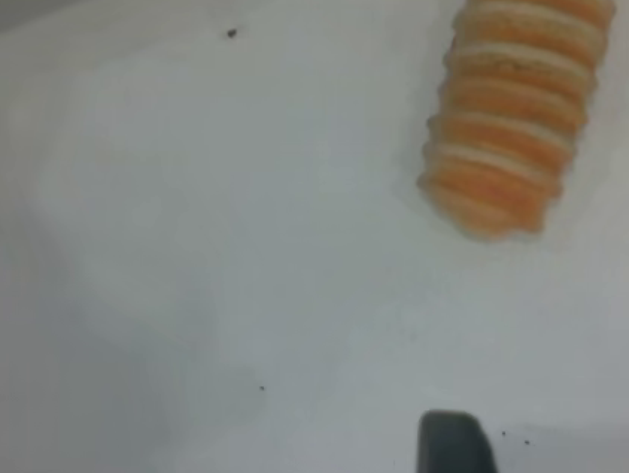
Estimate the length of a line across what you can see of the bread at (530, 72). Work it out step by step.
Real span ~ 6.3 cm
Edge pixels: (448, 51), (595, 89)
Span in the image = sqrt((595 - 448)**2 + (89 - 51)**2) = 152 px
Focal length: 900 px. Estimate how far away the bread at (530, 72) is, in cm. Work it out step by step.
Distance from the camera = focal length * real span / span in the image = 900 * 6.3 / 152 = 37.3 cm
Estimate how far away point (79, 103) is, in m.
0.460
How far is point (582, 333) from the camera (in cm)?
38.8
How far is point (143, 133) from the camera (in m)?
0.449
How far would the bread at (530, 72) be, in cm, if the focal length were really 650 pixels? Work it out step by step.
Distance from the camera = focal length * real span / span in the image = 650 * 6.3 / 152 = 26.9 cm
